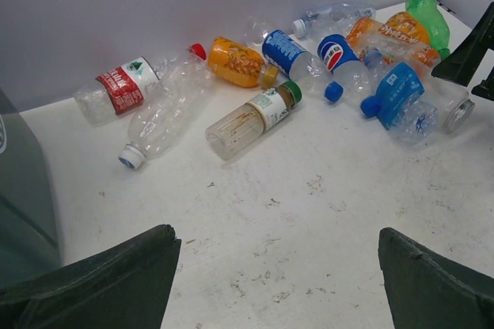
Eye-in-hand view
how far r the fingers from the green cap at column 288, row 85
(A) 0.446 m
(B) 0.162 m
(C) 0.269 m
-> A
